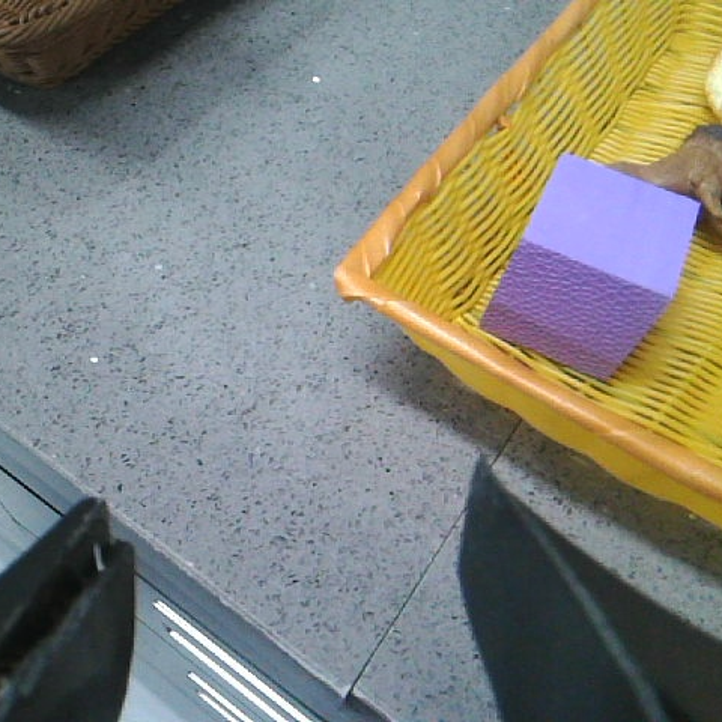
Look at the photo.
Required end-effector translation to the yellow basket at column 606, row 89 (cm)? Right 18.3 cm, then up 5.7 cm, then forward 35.3 cm.
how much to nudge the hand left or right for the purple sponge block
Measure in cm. Right 11.7 cm.
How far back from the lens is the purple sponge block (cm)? 28.9 cm.
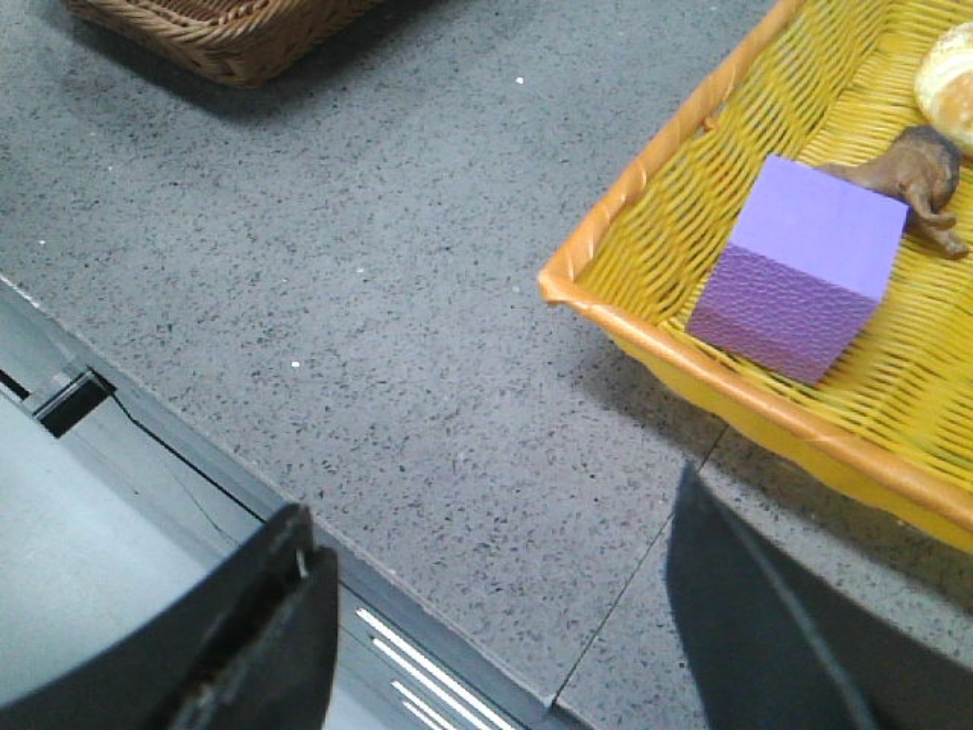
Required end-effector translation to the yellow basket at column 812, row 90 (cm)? Right 18.0 cm, then up 5.7 cm, then forward 35.1 cm.
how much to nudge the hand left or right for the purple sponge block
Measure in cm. Right 11.7 cm.
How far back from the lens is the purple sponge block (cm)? 28.7 cm.
